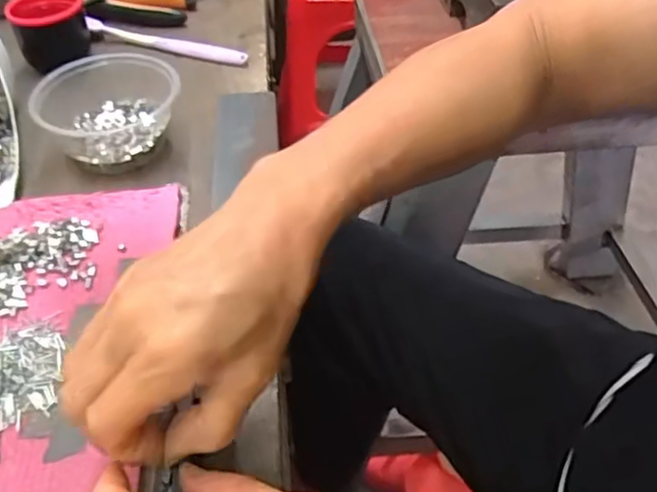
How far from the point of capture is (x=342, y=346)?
1.949ft

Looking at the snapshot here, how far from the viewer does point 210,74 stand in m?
0.55

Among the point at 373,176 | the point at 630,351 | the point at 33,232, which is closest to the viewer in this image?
the point at 373,176

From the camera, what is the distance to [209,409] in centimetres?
26.8

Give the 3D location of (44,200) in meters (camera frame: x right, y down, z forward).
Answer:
(-0.197, -0.033, 0.426)

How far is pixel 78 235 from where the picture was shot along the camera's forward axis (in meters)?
0.40

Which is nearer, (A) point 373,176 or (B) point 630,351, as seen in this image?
(A) point 373,176

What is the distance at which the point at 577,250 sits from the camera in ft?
3.92

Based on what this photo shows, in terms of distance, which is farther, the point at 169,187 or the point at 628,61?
the point at 169,187

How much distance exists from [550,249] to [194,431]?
1.16 metres

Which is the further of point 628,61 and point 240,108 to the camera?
point 240,108

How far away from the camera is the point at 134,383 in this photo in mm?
238

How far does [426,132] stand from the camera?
0.31 metres

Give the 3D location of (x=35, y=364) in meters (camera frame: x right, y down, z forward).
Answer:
(-0.157, 0.061, 0.341)

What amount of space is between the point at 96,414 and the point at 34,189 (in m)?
0.25

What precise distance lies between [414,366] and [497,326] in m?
0.08

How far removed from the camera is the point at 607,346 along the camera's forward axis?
1.738ft

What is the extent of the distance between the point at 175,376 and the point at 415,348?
38.1 cm

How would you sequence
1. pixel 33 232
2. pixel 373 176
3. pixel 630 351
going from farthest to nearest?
pixel 630 351 > pixel 33 232 > pixel 373 176

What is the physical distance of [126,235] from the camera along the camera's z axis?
404mm

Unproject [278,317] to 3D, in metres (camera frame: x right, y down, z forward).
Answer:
(-0.021, 0.028, 0.261)

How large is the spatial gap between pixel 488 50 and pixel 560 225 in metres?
0.90

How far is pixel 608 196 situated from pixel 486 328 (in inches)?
25.46
